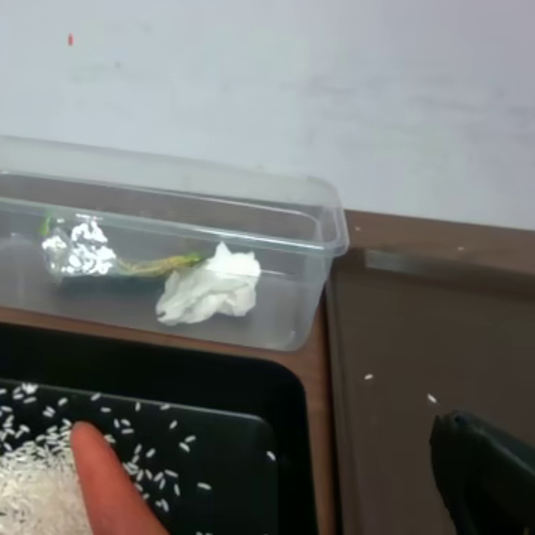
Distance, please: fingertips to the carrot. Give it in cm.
14.8 centimeters

